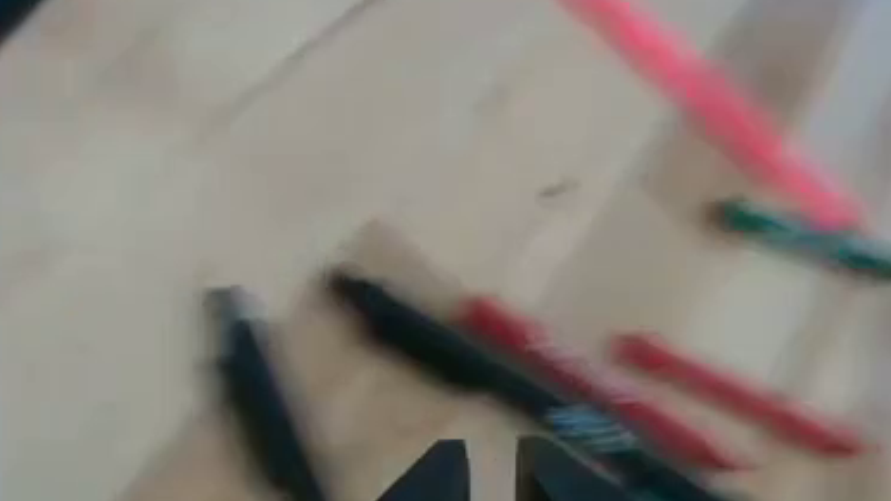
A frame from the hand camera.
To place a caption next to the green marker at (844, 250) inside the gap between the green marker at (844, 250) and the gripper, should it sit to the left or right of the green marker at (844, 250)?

Left.

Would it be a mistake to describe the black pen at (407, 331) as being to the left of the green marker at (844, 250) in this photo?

No.

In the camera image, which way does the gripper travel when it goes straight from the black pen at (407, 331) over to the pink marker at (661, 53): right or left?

Right.

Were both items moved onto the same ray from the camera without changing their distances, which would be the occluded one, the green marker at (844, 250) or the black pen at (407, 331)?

The green marker.

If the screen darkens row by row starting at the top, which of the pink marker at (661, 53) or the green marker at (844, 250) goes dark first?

The pink marker.

